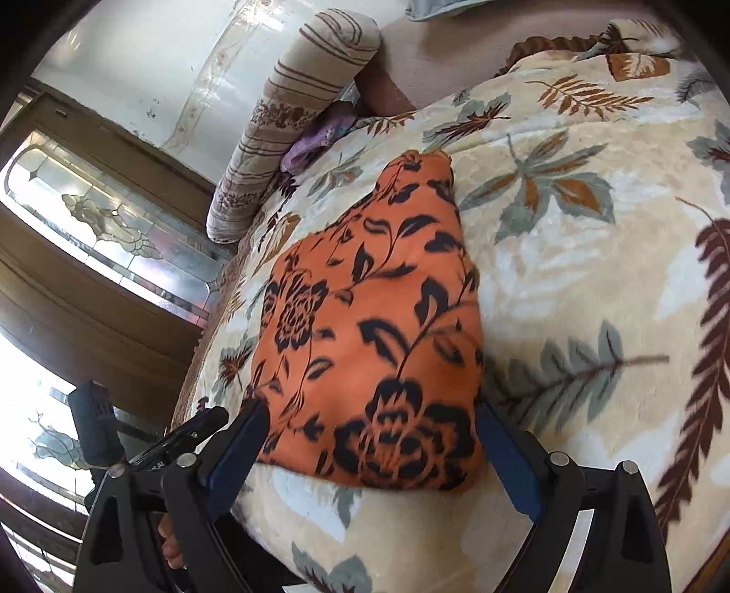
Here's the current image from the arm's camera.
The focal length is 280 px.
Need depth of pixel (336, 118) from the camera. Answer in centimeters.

47 centimeters.

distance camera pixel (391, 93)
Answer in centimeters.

42 centimeters.

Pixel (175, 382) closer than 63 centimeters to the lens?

No.

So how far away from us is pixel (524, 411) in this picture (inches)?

5 inches.

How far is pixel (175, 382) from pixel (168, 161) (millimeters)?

877 millimeters.

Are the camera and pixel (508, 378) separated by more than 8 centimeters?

Yes.

